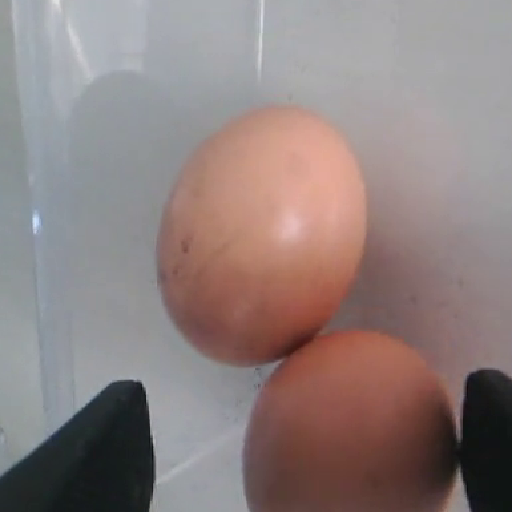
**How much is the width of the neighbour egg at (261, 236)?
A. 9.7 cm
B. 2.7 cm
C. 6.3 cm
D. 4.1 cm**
D.

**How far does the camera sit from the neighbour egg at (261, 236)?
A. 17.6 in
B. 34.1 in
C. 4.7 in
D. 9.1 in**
C.

